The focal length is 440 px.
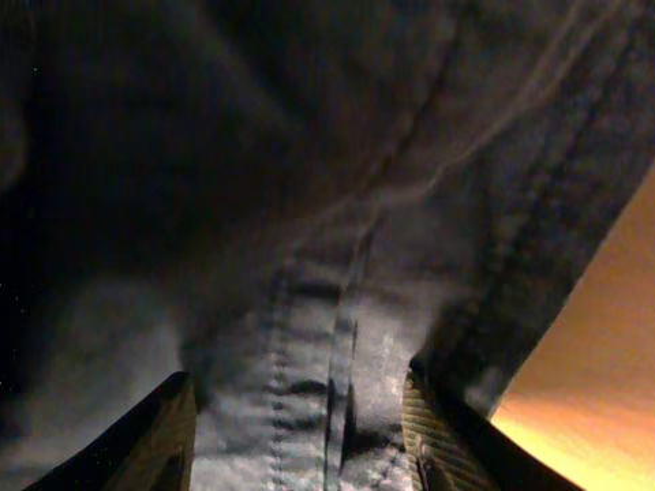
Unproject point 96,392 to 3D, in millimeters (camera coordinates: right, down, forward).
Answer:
(-63, 40, 116)

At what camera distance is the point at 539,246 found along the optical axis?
9.3 cm

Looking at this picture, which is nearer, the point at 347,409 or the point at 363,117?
the point at 363,117

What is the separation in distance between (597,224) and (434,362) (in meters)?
0.044

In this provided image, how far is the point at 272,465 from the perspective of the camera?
0.379 feet

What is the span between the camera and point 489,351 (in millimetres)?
99

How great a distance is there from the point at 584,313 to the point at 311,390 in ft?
0.204

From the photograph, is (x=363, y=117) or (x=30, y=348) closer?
(x=363, y=117)

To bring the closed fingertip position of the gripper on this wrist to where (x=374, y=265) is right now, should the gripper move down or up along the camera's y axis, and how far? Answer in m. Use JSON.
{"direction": "up", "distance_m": 0.030}

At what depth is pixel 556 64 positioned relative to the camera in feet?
0.272

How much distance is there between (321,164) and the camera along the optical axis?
9.2cm

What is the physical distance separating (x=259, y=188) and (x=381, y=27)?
1.55 inches

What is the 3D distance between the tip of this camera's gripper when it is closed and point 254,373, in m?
0.018

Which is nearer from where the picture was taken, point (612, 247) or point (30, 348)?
point (612, 247)

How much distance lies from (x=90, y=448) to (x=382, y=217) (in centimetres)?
6.8

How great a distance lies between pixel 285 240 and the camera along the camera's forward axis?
9.9 cm

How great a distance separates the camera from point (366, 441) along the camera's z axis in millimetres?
110

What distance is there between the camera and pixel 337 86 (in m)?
0.085

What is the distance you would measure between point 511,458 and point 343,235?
52 mm

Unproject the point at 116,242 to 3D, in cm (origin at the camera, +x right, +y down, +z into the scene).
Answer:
(-5.0, -0.1, 10.2)

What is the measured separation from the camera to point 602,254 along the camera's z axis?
8.9 centimetres

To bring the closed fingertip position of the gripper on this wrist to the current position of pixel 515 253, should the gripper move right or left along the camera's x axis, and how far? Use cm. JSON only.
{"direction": "right", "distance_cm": 4.5}

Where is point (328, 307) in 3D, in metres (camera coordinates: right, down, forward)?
(0.000, 0.014, 0.103)

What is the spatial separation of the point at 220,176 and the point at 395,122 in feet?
0.125

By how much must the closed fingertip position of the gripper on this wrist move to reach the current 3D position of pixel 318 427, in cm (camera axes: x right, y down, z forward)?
(0.4, 1.1, 1.6)
